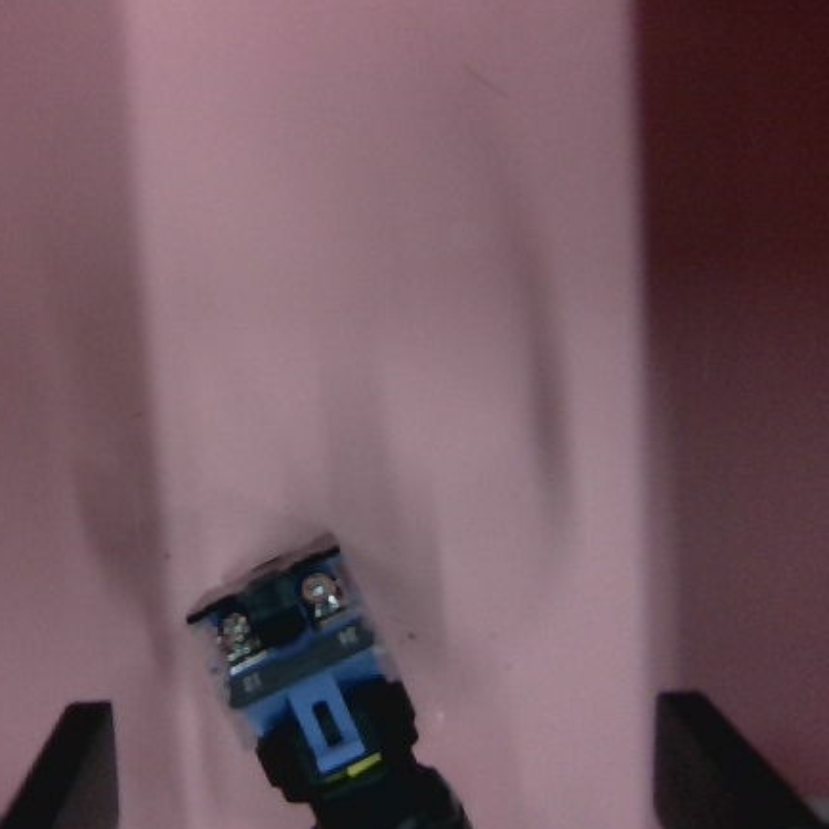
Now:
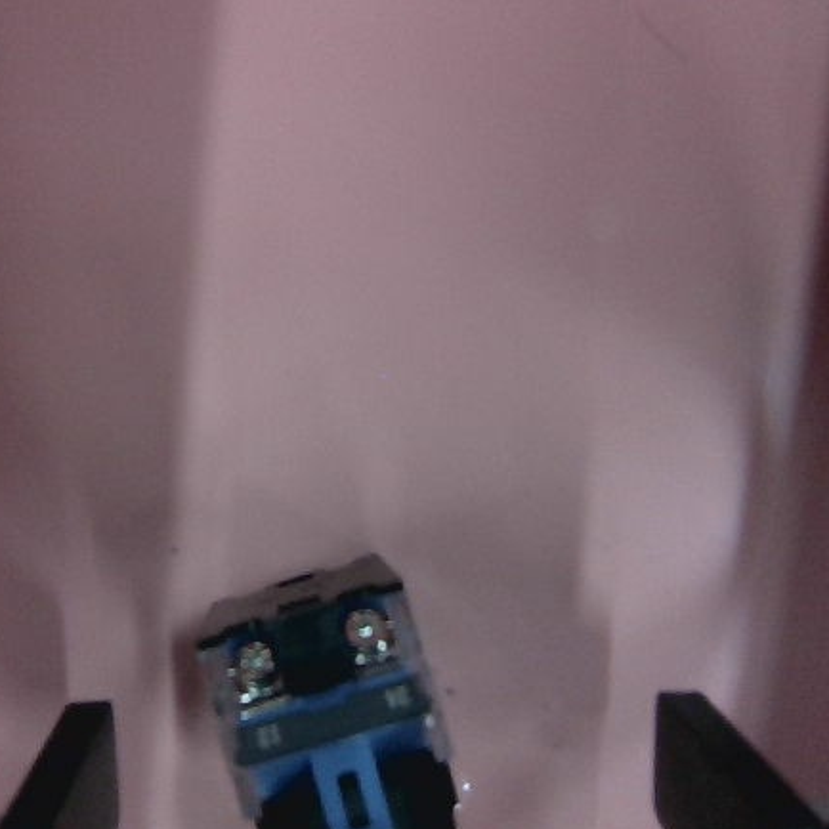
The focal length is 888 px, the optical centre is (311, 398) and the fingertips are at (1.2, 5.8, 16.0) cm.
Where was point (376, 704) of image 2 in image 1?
[332, 645]
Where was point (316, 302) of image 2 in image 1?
[246, 338]
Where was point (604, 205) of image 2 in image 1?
[462, 221]
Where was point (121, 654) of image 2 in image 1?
[136, 641]
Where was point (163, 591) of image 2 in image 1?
[163, 588]
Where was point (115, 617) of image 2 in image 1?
[127, 614]
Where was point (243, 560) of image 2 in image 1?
[224, 554]
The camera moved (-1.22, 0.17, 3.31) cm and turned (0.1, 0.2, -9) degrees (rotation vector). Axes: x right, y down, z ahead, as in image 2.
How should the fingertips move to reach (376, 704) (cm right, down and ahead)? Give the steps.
Same point in image 1: (332, 645)
Lens distortion: small
Corrected for the turn = (332, 645) rotated by (-0.1, -0.2, 9) degrees = (290, 647)
Shift in x = 290 - 376 = -86 px
Pixels from centre = 290 - 311 = -21 px
Depth = (focal length × move right - pixels from centre × move ahead) / shift = (888 × (-1.22) - (-21) × 3.31) / (-86) = (-1083.36 - (-69.51)) / (-86) = -1013.85 / (-86) = 11.8 cm
Right of the camera = (x - centre x) × depth / focal length = (376 - 311) × 11.8 / 888 = 0.9 cm
Down from the camera = (y - centre y) × depth / focal length = (704 - 398) × 11.8 / 888 = 4.1 cm
Offset = (right, down, depth) - fingertips = (0.9, 4.1, 11.8) - (1.2, 5.8, 16.0) = (-0.3, -1.7, -4.2) cm
Between the fingers? no
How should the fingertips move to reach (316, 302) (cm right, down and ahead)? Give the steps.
Same point in image 1: (246, 338)
Lens distortion: small
Corrected for the turn = (246, 338) rotated by (-0.1, -0.2, 9) degrees = (253, 330)
Shift in x = 253 - 316 = -63 px
Pixels from centre = 253 - 311 = -58 px
Depth = (focal length × move right - pixels from centre × move ahead) / shift = (888 × (-1.22) - (-58) × 3.31) / (-63) = (-1083.36 - (-191.98)) / (-63) = -891.38 / (-63) = 14.1 cm
Right of the camera = (x - centre x) × depth / focal length = (316 - 311) × 14.1 / 888 = 0.1 cm
Down from the camera = (y - centre y) × depth / focal length = (302 - 398) × 14.1 / 888 = -1.5 cm
Offset = (right, down, depth) - fingertips = (0.1, -1.5, 14.1) - (1.2, 5.8, 16.0) = (-1.1, -7.3, -1.9) cm
Between the fingers? no
